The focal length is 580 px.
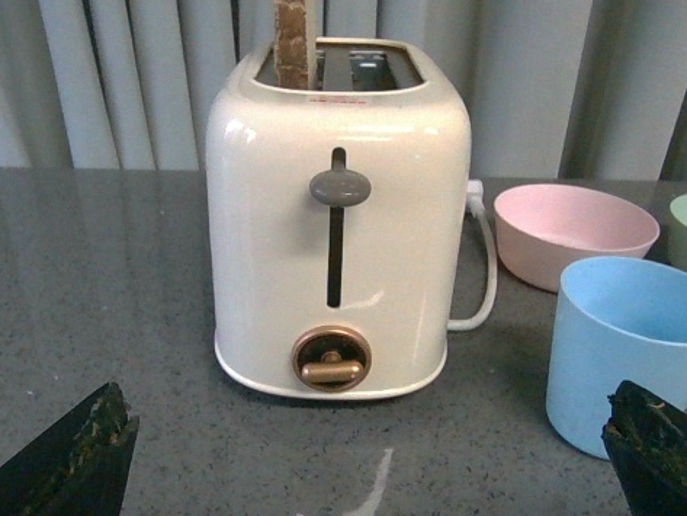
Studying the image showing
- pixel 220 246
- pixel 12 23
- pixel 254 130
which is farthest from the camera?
pixel 12 23

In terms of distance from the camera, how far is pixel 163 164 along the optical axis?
627mm

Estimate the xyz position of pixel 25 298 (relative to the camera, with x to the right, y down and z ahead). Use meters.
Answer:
(-0.225, 0.029, 0.394)

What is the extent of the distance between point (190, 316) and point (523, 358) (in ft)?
0.703

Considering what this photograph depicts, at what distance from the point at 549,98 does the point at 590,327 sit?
398 mm

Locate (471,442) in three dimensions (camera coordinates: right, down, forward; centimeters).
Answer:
(6.5, 9.4, 29.6)

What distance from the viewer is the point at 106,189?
0.573 m

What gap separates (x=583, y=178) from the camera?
2.226 ft

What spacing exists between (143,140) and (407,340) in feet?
1.446

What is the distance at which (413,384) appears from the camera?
30.2 centimetres

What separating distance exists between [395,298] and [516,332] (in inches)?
5.68

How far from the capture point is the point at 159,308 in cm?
39.1

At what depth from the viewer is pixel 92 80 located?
0.577m

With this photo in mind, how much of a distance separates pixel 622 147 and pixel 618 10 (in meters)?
0.136

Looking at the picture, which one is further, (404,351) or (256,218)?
(404,351)

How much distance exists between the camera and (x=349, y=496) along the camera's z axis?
0.262 meters

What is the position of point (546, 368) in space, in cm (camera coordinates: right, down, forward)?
(12.1, 6.6, 35.2)

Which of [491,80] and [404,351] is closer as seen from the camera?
[404,351]

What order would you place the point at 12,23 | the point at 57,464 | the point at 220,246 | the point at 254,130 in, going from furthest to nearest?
the point at 12,23 > the point at 220,246 > the point at 254,130 > the point at 57,464

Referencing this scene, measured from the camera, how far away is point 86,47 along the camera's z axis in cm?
55.9

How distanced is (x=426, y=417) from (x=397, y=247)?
10.5cm

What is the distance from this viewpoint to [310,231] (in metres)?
0.251
